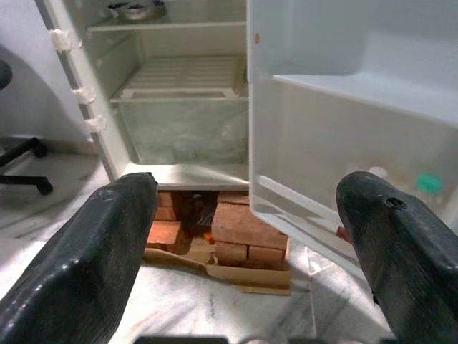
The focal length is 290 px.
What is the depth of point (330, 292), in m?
0.838
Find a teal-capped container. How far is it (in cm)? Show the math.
Position in the image: (428, 183)
Endpoints: (426, 193), (432, 174)
Apparent size = sqrt((432 - 426)^2 + (193 - 174)^2) = 20 px
Physical size: about 2.9 cm
Distance = focal length * physical size / apparent size = 290 * 2.9 / 20 = 42.0 cm
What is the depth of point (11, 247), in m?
1.007
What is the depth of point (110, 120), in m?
0.795
